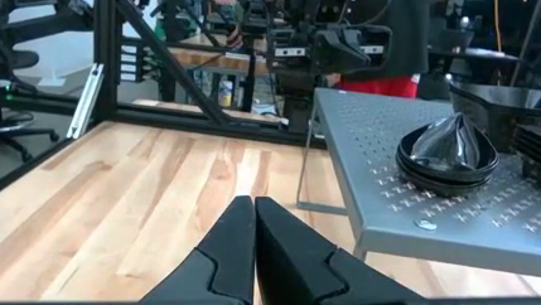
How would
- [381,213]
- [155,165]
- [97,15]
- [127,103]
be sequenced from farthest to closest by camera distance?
[127,103] > [97,15] > [155,165] > [381,213]

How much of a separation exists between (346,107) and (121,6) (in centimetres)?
47.6

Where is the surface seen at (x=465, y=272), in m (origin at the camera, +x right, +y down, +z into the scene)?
(0.199, 0.124, 0.446)

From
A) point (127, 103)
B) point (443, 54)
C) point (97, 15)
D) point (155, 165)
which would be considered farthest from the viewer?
point (443, 54)

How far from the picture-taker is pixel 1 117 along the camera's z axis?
2618 millimetres

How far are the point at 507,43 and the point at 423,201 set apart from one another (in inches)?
193.47

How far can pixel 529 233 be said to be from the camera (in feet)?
0.67

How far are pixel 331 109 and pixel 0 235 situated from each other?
347mm

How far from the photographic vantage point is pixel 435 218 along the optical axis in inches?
7.99

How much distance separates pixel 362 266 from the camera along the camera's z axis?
0.07 m

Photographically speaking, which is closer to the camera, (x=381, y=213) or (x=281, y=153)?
(x=381, y=213)

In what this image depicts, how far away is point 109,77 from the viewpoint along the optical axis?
72.0 centimetres

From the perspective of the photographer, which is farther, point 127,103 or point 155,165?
point 127,103

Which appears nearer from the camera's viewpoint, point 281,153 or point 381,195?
point 381,195

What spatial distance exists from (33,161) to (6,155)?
7.758 feet

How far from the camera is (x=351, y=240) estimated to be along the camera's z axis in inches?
18.62

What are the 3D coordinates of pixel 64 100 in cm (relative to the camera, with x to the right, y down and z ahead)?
(-40.6, -10.3, 76.6)

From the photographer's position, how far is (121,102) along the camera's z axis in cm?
79.2

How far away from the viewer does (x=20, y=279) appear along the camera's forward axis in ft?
1.08

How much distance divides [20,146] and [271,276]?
9.481ft

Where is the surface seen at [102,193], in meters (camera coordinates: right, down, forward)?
(-0.209, 0.051, 0.490)

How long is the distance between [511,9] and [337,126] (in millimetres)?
4851

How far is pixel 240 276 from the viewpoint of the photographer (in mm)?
65
